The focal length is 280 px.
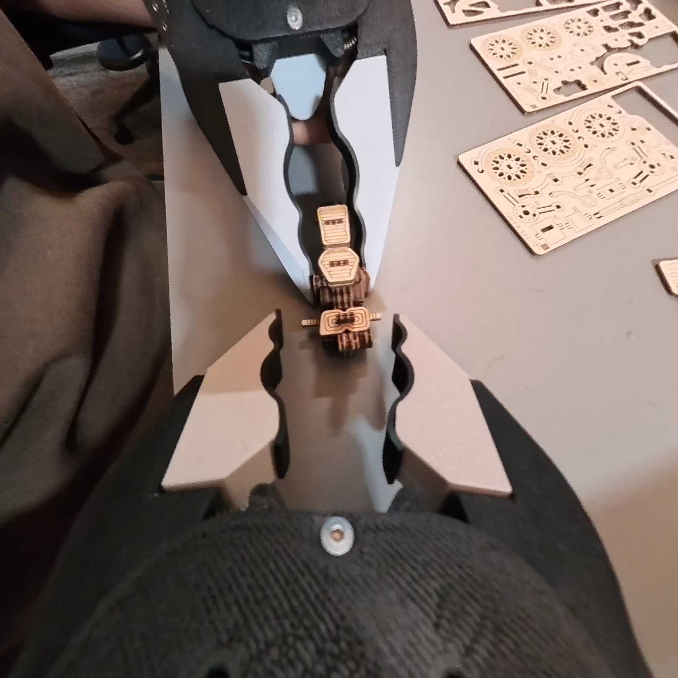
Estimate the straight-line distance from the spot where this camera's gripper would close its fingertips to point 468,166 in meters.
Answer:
0.146

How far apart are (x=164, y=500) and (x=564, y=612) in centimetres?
7.1

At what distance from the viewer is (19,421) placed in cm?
12.5

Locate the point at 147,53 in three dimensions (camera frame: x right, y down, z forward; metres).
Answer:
(-0.876, -1.307, 1.304)

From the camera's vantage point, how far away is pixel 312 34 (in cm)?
11.1

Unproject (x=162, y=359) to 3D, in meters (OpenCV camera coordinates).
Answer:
(-0.118, 0.014, 0.190)

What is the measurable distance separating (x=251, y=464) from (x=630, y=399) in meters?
0.196

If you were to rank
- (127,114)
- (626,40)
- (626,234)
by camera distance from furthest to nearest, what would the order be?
(127,114) → (626,40) → (626,234)

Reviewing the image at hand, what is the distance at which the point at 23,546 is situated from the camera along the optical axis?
13.6 centimetres

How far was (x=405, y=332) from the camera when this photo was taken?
11.5cm

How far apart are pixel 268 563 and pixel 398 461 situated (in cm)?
3.8

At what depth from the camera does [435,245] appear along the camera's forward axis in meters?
0.182

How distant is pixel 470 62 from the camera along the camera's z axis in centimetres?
23.3

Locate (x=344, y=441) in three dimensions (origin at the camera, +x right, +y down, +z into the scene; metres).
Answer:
(0.003, 0.053, 0.147)

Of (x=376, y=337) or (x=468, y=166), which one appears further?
(x=468, y=166)

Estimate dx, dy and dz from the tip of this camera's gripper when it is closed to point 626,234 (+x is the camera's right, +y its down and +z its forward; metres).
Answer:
(0.184, -0.053, 0.030)

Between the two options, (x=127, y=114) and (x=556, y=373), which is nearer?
(x=556, y=373)

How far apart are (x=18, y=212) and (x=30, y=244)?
17 millimetres

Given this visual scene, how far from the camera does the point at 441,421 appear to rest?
0.249 feet

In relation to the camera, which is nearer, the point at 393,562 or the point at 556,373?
the point at 393,562

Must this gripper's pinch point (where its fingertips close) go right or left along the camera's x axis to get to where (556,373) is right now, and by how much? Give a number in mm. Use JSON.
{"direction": "right", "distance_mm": 120}

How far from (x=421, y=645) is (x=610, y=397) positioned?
17.6cm

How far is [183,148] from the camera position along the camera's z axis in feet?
0.685

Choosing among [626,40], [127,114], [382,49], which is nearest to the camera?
[382,49]

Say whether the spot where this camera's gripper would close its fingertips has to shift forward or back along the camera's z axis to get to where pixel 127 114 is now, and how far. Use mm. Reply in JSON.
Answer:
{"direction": "forward", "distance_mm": 1074}

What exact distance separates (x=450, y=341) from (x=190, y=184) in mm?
204

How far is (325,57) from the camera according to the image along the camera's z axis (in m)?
0.122
